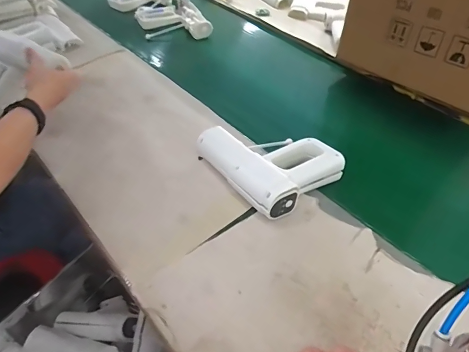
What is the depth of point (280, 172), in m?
0.623
